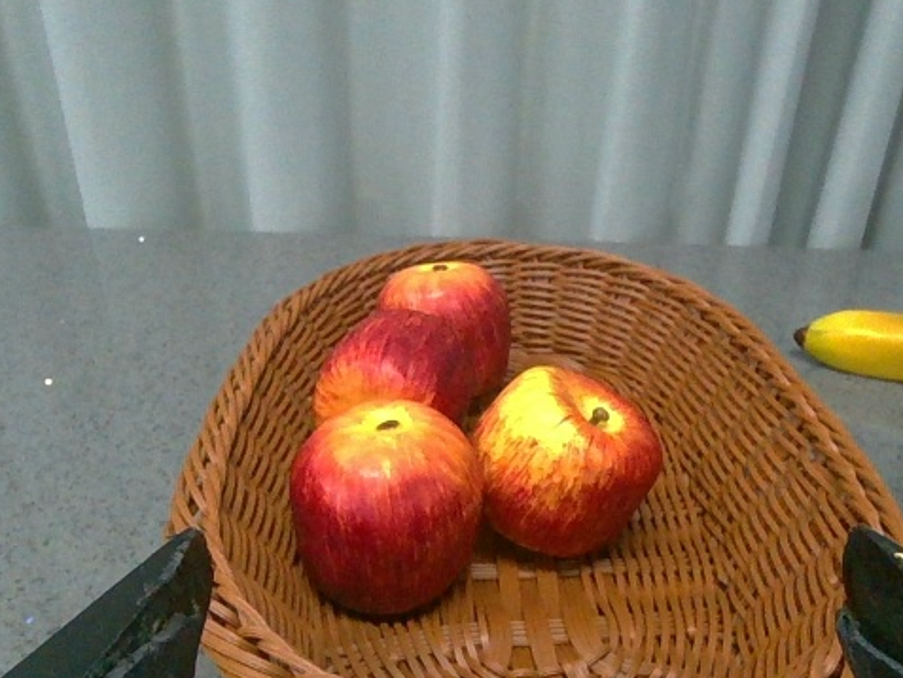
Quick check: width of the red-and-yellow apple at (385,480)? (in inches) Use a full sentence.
The width across the red-and-yellow apple at (385,480) works out to 2.5 inches.
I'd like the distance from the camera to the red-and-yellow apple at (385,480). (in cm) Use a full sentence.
From where the picture was taken, the red-and-yellow apple at (385,480) is about 23.7 centimeters away.
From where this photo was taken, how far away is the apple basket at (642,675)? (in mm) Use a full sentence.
In this image, the depth of the apple basket at (642,675) is roughly 243 millimeters.
